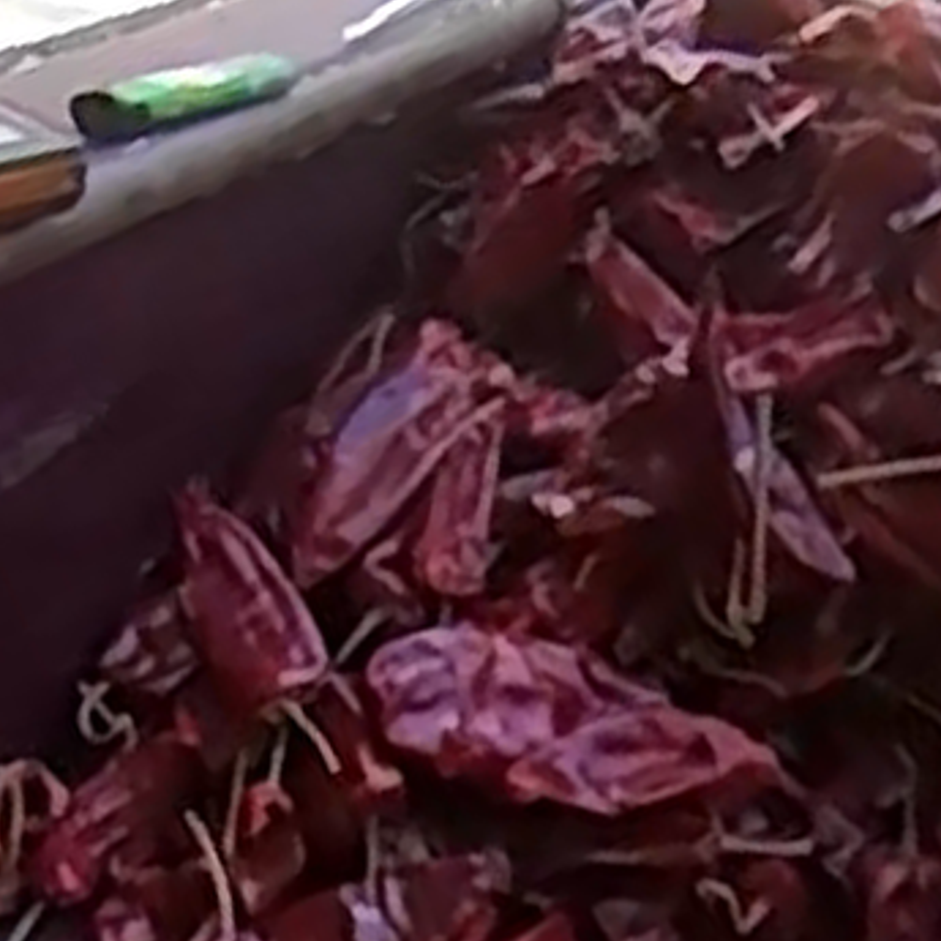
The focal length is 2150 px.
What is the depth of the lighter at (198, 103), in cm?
63.1
